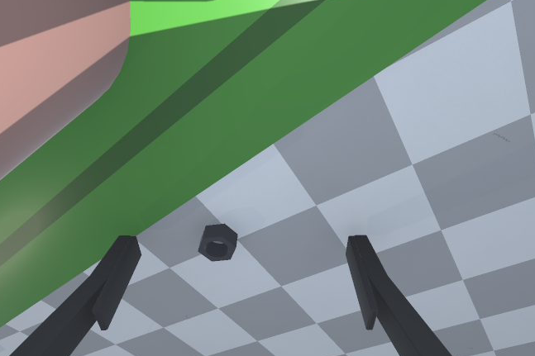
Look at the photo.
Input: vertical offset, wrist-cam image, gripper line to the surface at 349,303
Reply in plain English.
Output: In the gripper's frame, the surface at 349,303 sits relative to its pointing line, up or down, at 4.4 cm down.
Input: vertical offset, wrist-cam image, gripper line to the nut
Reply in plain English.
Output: In the gripper's frame, the nut sits relative to its pointing line, up or down, at 0.5 cm down.
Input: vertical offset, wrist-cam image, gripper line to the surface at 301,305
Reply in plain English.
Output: In the gripper's frame, the surface at 301,305 sits relative to its pointing line, up or down, at 4.6 cm down.
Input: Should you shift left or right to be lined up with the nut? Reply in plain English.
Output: Relative to the gripper, the nut is on the left.
